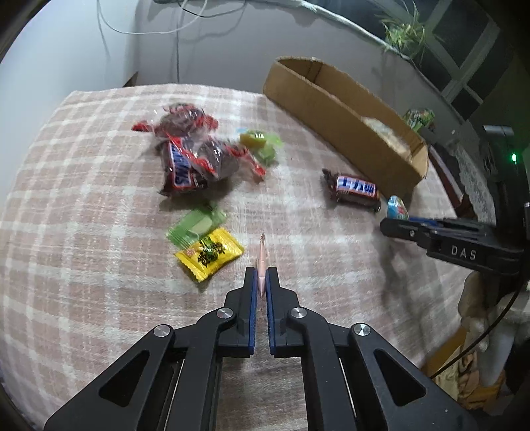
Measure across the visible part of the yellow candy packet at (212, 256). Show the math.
Physical span ≈ 2.4 cm
Endpoints: (200, 238), (220, 267)
Span in the image = sqrt((220 - 200)^2 + (267 - 238)^2) = 35 px
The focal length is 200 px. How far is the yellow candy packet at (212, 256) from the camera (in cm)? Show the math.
Depth = focal length * physical span / span in the image = 200 * 2.4 / 35 = 13.7 cm
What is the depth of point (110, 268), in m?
0.115
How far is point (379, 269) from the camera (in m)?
0.181
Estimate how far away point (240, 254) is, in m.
0.148
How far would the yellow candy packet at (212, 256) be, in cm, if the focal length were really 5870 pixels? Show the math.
Depth = focal length * physical span / span in the image = 5870 * 2.4 / 35 = 402.5 cm
